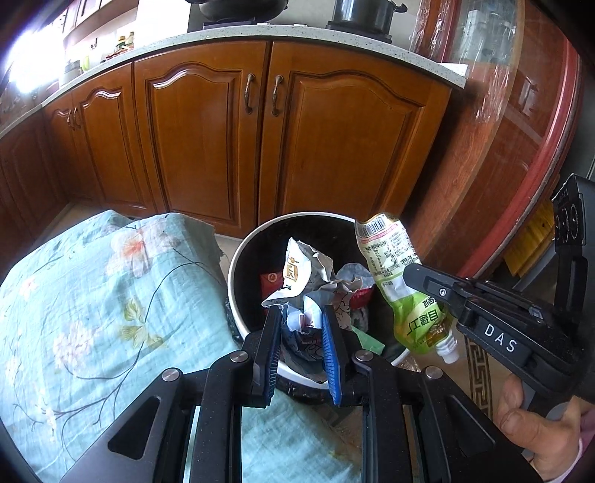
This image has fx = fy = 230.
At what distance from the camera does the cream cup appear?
Not in frame
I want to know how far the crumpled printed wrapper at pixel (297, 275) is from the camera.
About 0.126 m
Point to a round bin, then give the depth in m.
(238, 297), 0.198 m
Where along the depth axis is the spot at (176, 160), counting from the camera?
About 0.635 m
